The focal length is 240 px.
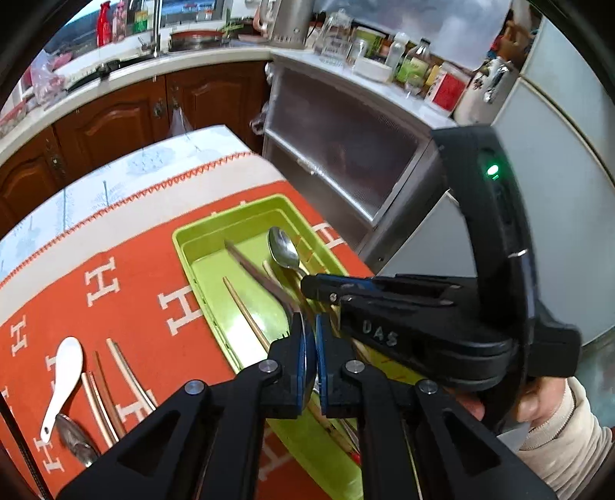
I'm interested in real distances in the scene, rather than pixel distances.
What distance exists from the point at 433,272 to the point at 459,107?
18.71 inches

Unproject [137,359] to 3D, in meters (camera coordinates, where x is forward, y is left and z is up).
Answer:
(0.159, 0.152, -0.089)

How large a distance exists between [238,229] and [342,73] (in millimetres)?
540

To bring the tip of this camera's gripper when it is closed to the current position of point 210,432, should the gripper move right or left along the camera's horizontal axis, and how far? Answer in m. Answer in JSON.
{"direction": "left", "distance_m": 0.030}

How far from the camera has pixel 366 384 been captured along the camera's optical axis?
67 millimetres

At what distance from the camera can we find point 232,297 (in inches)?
8.40

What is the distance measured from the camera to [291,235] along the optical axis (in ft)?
0.812

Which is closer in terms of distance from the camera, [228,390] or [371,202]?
[228,390]

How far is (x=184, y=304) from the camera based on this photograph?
200 mm

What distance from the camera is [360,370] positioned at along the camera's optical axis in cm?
7.4

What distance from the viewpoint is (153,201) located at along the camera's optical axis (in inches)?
10.00

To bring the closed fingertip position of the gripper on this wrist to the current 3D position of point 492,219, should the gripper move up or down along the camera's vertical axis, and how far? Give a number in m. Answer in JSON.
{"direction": "up", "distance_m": 0.050}

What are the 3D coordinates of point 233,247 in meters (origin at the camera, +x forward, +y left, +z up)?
(0.241, 0.077, 0.014)

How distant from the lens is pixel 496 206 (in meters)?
0.064

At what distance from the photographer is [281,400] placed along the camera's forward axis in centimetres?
6.5

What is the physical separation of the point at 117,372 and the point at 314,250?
22.6 cm

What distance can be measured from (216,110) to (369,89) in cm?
52.7

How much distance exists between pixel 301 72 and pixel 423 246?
0.620 m

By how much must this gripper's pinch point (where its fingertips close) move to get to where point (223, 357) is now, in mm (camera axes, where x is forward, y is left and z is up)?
(54, 71, -48)

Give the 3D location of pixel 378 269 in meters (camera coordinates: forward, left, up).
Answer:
(0.793, -0.251, -0.029)

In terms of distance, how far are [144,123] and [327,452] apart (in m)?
0.856

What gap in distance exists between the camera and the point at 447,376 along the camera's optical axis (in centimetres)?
6.4

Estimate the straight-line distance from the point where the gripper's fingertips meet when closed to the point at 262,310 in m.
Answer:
0.093

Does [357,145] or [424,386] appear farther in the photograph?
[357,145]

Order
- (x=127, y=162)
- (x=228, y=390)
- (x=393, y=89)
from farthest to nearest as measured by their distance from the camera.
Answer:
(x=393, y=89), (x=127, y=162), (x=228, y=390)

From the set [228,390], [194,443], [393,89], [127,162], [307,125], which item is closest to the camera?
[194,443]

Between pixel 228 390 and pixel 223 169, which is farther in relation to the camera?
pixel 223 169
